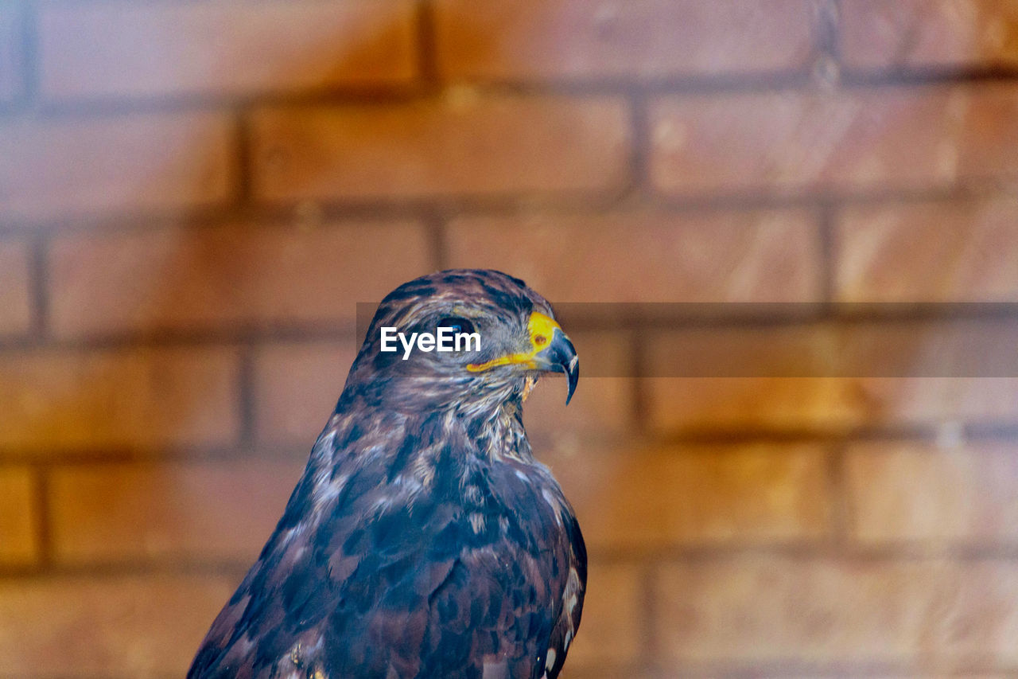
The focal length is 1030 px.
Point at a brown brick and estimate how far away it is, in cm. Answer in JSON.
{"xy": [228, 275], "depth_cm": 58.7}
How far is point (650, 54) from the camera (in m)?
0.585
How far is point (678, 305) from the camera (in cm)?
59.0
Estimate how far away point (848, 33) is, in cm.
58.3
